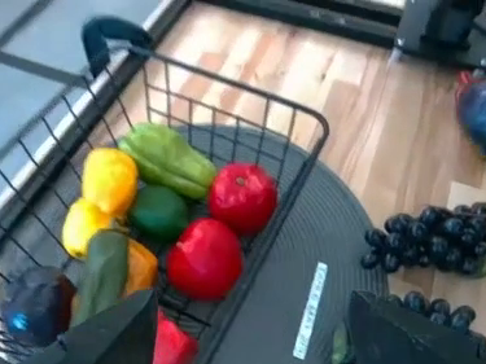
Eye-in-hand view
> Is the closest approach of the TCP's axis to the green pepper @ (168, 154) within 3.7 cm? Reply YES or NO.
NO
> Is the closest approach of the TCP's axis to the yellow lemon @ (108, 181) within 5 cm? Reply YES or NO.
NO
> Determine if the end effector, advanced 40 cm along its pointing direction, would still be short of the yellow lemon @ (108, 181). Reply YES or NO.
NO
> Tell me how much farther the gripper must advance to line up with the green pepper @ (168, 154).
Roughly 308 mm.
